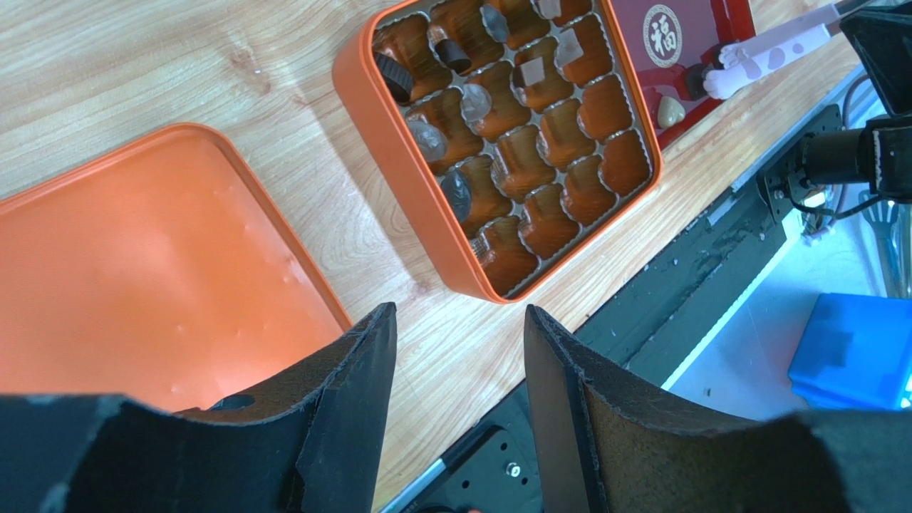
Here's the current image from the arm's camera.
Answer false or true: in the wrist camera view, the gripper is to the left of the lid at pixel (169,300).

false

With columns numbered from the left edge, is the column shift that would bring the lid to the centre positive or negative?

positive

